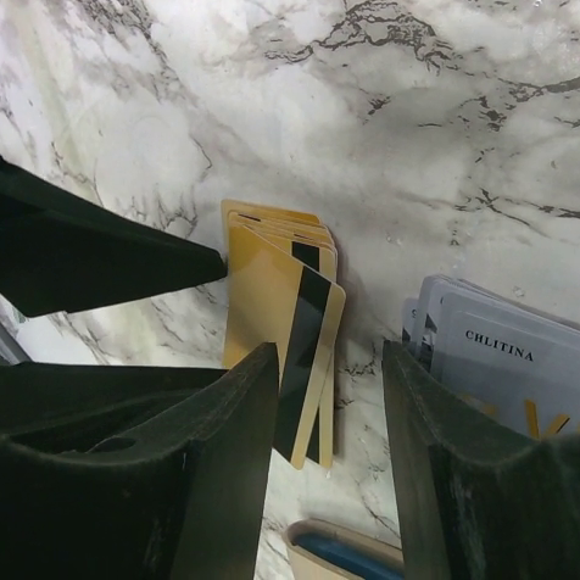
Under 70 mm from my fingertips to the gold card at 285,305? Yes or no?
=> yes
